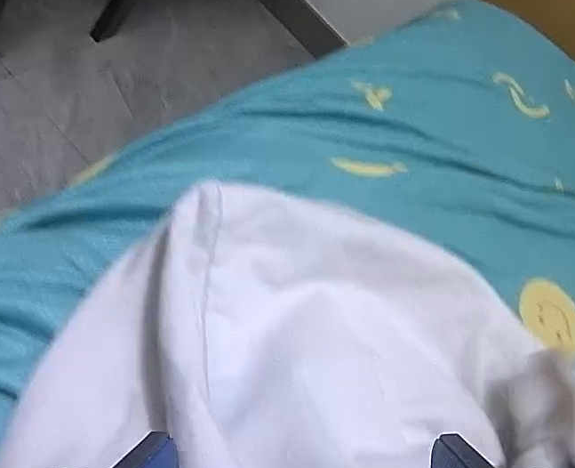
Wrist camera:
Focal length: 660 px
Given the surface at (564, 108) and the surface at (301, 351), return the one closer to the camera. the surface at (301, 351)
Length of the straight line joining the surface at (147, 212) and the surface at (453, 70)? about 37.3 cm
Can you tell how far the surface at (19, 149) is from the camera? about 75.8 cm
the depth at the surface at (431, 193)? about 41.6 cm
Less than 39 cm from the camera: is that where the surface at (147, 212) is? yes
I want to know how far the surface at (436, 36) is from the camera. about 62.4 cm
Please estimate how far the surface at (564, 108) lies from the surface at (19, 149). about 64.3 cm
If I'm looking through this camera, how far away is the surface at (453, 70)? about 57.0 cm
